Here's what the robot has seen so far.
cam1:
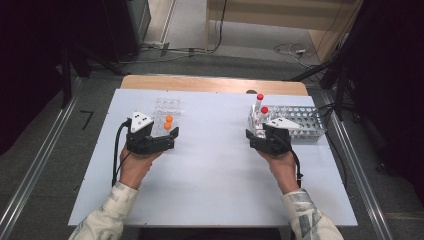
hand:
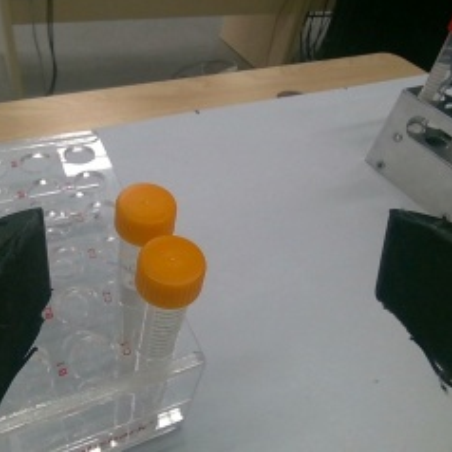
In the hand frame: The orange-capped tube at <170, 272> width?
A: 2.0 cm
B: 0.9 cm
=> A
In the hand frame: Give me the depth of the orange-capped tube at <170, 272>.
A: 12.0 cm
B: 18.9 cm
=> A
